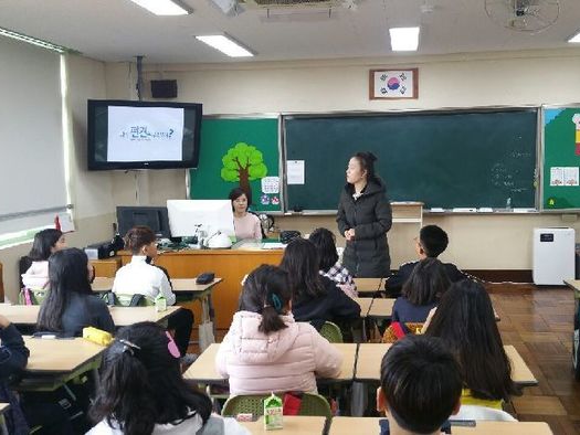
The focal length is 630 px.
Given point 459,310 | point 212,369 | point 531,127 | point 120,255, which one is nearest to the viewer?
point 459,310

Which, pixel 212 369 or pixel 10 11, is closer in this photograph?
pixel 212 369

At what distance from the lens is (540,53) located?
23.6ft

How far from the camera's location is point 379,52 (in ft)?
23.6

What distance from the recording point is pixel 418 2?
15.7ft

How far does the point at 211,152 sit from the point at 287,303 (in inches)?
219

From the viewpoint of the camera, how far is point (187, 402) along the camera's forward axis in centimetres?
171

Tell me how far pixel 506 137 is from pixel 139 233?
474 cm

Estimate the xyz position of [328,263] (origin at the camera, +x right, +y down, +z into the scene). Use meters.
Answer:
(0.23, 0.28, 3.82)

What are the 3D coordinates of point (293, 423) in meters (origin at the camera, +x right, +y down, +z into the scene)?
(0.01, 0.70, 2.14)

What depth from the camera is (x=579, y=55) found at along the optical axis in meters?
7.11

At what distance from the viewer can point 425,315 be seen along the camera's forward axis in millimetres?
2986

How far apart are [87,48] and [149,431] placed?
5.81 meters

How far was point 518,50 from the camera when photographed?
23.6 ft

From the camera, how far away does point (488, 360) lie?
6.90 feet

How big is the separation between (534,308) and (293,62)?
3.98 metres

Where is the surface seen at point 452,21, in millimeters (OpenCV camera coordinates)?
(1434, -1733, 5507)

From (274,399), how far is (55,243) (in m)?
2.84

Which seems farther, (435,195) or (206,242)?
(435,195)

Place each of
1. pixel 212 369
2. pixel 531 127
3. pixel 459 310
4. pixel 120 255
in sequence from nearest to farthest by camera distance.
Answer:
1. pixel 459 310
2. pixel 212 369
3. pixel 120 255
4. pixel 531 127

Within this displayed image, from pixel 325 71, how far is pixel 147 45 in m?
2.18

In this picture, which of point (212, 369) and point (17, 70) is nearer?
point (212, 369)

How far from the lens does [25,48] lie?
20.4 feet
